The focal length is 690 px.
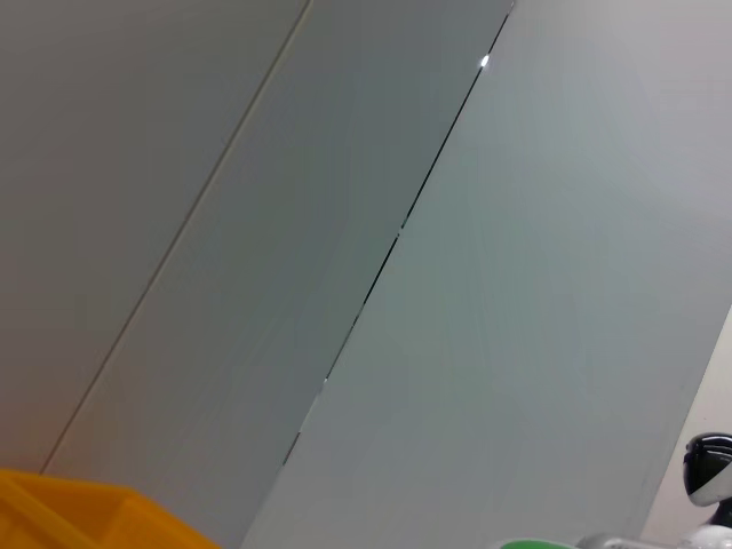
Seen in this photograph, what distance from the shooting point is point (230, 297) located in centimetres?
62.7

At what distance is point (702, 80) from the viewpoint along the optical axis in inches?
34.64

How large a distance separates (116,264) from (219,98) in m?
0.144

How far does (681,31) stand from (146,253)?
75.9cm

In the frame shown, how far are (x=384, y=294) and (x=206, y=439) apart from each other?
31.6cm

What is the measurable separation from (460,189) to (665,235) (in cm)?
25.4

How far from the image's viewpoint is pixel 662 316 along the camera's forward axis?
80.6 cm

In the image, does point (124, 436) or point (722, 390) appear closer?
point (124, 436)

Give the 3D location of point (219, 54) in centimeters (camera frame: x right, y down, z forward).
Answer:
(-10.0, -16.1, 50.5)

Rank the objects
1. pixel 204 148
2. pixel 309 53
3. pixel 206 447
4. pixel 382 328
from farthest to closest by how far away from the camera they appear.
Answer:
pixel 382 328
pixel 206 447
pixel 309 53
pixel 204 148

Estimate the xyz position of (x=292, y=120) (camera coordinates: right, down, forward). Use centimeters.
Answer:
(-5.8, -13.8, 61.4)

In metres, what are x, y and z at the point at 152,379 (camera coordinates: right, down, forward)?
(-0.167, 0.083, 0.570)

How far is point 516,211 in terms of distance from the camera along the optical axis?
891mm

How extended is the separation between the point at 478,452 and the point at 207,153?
481 mm

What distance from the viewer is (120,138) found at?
1.485 ft

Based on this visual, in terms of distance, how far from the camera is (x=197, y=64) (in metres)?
0.489

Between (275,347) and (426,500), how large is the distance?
10.23 inches

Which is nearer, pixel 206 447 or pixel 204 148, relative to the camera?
pixel 204 148

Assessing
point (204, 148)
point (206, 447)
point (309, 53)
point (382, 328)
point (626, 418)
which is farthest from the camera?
point (382, 328)

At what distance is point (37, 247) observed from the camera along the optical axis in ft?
1.398

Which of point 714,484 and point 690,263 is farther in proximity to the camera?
point 714,484

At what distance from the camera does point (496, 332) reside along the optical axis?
84.8 cm

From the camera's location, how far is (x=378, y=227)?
85.7cm
